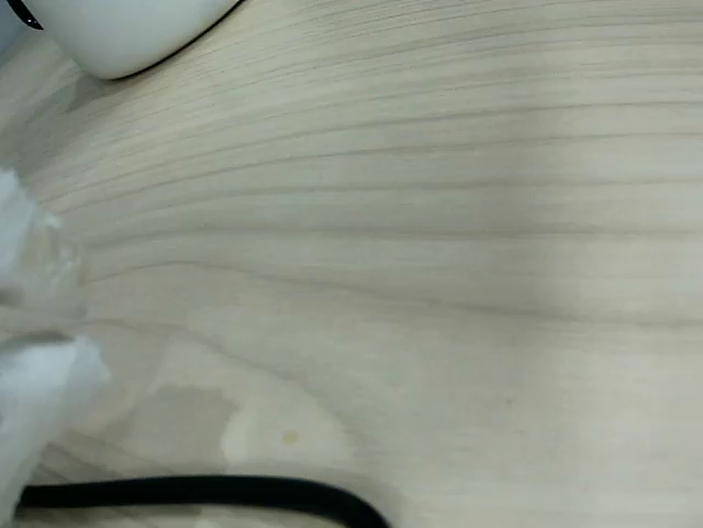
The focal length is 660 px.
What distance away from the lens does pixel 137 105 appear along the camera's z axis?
0.18m

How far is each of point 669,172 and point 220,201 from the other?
0.279 feet

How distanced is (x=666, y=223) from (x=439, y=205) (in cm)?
3.6

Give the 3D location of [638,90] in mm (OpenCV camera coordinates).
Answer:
(43, -32, 98)

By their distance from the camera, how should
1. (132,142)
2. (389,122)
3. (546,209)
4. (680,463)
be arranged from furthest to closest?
(132,142) → (389,122) → (546,209) → (680,463)

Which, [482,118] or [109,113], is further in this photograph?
[109,113]

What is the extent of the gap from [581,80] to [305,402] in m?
0.07

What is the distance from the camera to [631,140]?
3.64 inches

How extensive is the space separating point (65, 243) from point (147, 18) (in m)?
0.07

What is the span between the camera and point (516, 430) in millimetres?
74

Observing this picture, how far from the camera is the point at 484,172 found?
0.332 feet

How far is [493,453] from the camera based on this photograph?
73mm

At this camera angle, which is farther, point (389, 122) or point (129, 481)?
point (389, 122)

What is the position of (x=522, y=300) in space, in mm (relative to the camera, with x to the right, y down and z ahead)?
(18, 3, 84)

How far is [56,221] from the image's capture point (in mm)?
160

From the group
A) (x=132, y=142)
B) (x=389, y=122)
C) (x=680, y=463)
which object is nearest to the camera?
(x=680, y=463)

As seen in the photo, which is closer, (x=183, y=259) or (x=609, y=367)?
(x=609, y=367)

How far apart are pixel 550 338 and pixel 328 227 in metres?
0.04

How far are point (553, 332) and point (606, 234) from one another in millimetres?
17

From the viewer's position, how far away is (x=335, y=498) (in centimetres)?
7.8

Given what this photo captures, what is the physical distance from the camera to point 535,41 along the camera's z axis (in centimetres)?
11.7

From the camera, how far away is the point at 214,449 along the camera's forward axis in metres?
0.09

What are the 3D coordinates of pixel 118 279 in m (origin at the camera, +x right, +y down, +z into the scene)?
(-0.055, 0.000, 0.128)
